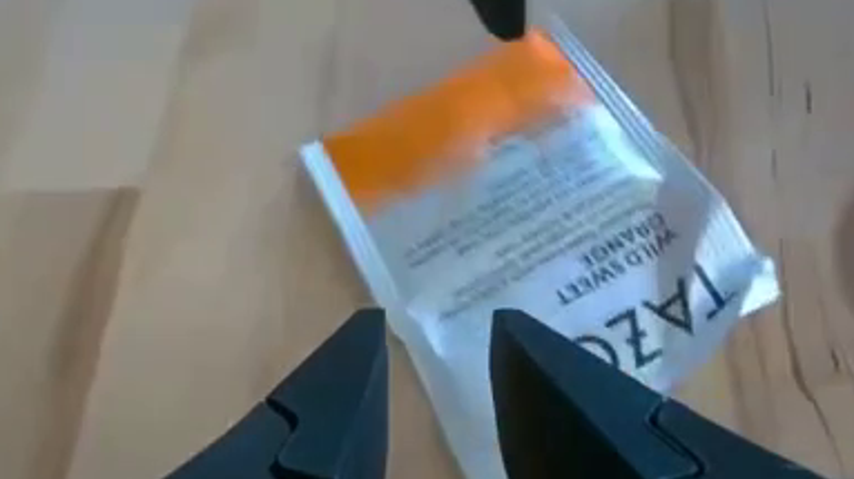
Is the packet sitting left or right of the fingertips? right
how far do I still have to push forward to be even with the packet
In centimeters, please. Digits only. 4.3
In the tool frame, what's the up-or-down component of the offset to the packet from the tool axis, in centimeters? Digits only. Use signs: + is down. -0.7
